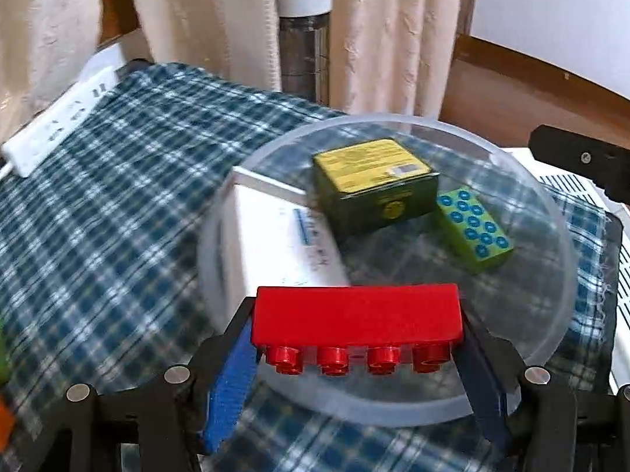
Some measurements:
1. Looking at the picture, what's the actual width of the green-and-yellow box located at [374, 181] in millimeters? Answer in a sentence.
The estimated width of the green-and-yellow box located at [374, 181] is 77 mm.
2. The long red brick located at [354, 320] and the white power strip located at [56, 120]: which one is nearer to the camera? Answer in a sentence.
Of the long red brick located at [354, 320] and the white power strip located at [56, 120], the camera is closer to the long red brick.
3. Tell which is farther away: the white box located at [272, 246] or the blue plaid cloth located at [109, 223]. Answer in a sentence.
Of the white box located at [272, 246] and the blue plaid cloth located at [109, 223], the more distant from the viewpoint is the blue plaid cloth.
